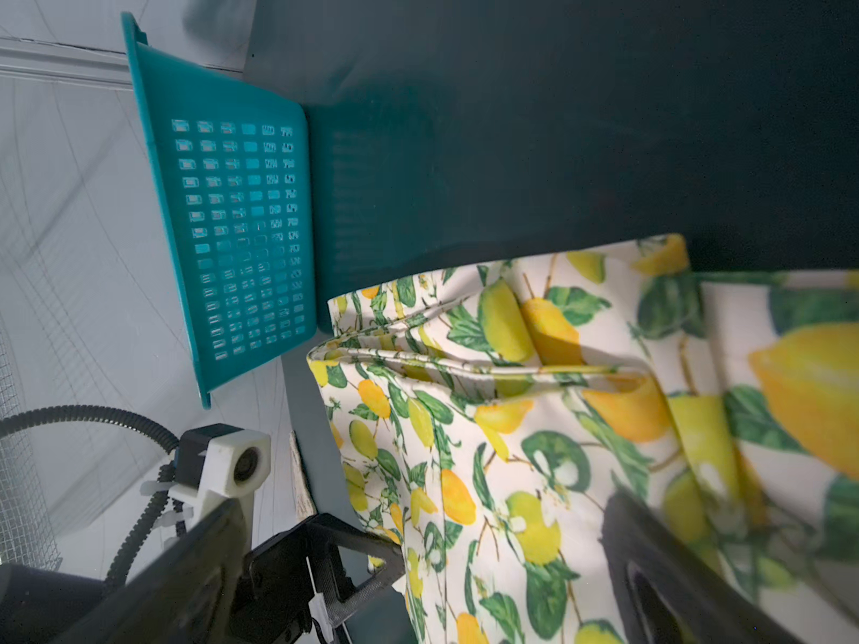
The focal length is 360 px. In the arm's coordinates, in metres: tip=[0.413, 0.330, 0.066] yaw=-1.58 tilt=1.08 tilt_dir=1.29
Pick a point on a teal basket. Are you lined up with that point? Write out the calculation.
Teal basket: at (228, 135)
Spot straight below the gripper: (514, 473)
Offset right in the image: about -0.225 m
Offset up in the image: about 0.126 m
Image right, in the arm's axes = (cos(yaw), sin(yaw)) = (cos(-1.58), sin(-1.58)) = (-0.009, -1.000)
Image up, in the arm's axes = (-sin(yaw), cos(yaw)) = (1.000, -0.009)
Move = offset right * image right + offset up * image up = -0.225 * (-0.009, -1.000) + 0.126 * (1.000, -0.009) = (0.128, 0.224) m
Target = tip + move = (0.413, 0.330) + (0.128, 0.224) = (0.541, 0.554) m
Length of the move = sqrt(0.128^2 + 0.224^2) = 0.258 m
Lined up (within 0.02 m)? 0.258 >= 0.02, so no
